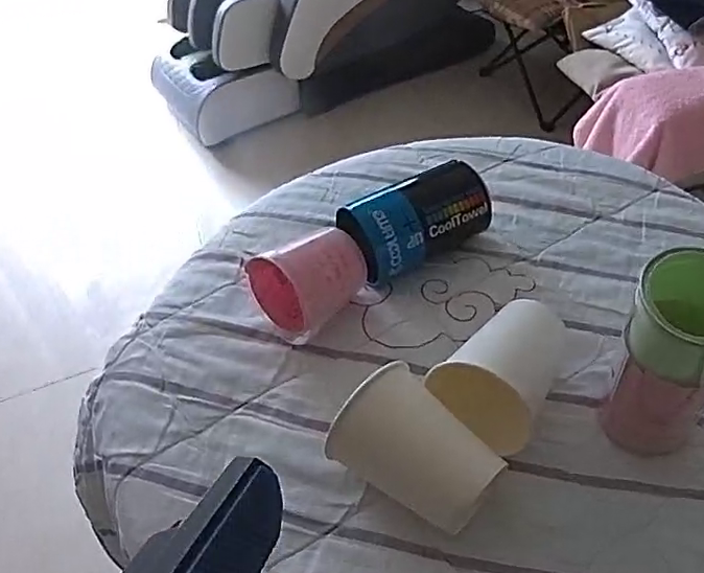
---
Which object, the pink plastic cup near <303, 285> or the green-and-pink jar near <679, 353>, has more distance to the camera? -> pink plastic cup
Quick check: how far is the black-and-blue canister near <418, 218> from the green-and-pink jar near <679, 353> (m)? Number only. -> 0.228
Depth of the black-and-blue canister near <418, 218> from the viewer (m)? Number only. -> 0.469
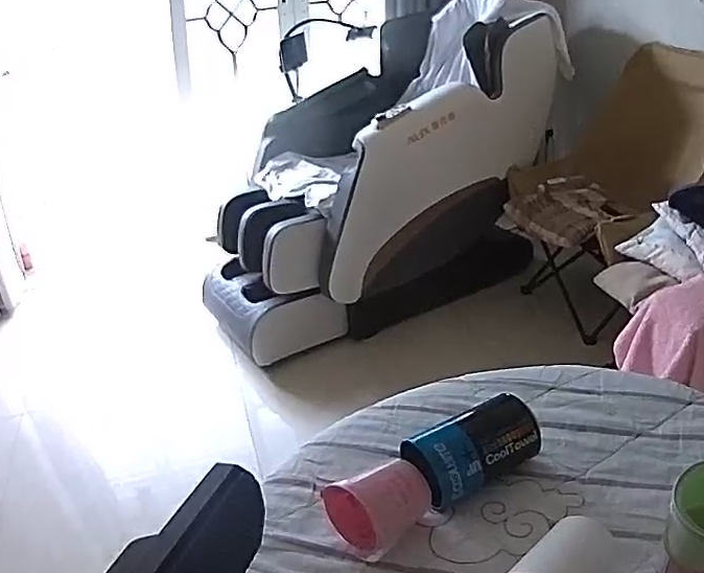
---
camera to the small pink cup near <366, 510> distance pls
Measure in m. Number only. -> 0.458
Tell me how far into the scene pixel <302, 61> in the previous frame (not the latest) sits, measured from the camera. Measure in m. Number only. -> 1.797
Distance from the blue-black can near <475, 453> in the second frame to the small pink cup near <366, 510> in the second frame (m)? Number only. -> 0.107
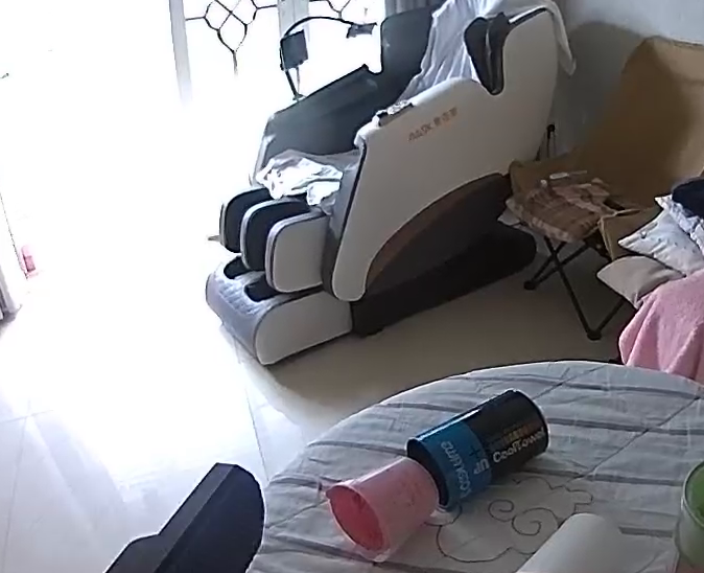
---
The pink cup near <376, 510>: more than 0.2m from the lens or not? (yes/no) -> yes
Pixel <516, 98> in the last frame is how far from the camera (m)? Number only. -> 2.042
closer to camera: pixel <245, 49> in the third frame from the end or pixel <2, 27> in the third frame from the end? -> pixel <245, 49> in the third frame from the end
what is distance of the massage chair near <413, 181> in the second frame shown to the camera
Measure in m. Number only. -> 1.912
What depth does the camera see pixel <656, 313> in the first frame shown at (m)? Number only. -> 0.293
